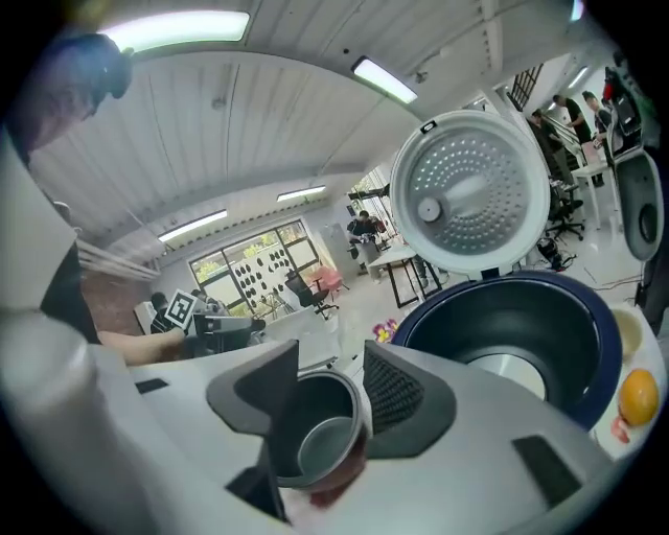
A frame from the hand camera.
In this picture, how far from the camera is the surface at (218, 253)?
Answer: 11.8 feet
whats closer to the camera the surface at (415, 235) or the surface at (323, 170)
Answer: The surface at (415, 235)
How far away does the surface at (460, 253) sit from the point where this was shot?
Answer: 0.8 feet
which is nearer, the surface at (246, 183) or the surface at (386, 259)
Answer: The surface at (386, 259)
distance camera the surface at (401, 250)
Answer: 6.0 feet
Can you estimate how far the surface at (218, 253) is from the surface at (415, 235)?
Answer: 15.0 feet
